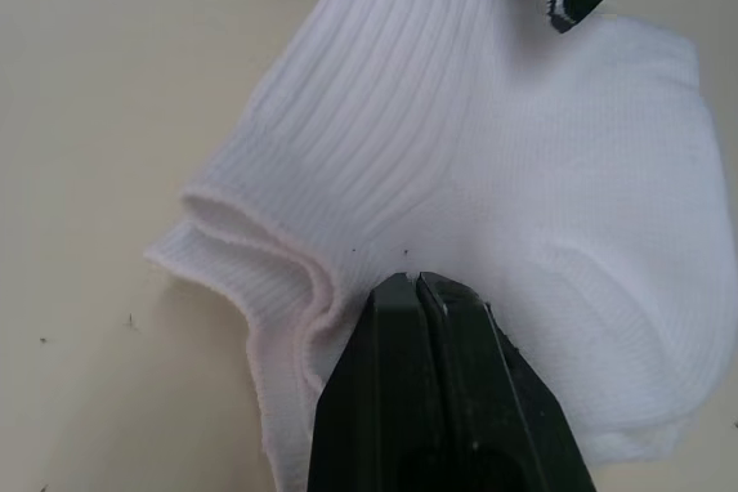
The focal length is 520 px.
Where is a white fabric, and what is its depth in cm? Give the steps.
Position in the image: (428, 130)
Edge pixels: (151, 248), (720, 169)
Size in pixels = sqrt((720 - 151)^2 + (248 - 169)^2) = 574 px
Physical size: about 11.8 cm
Distance = focal length * physical size / size in pixels = 520 * 11.8 / 574 = 10.7 cm
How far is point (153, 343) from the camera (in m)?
0.098
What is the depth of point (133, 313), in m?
0.102
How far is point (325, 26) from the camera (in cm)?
10.6
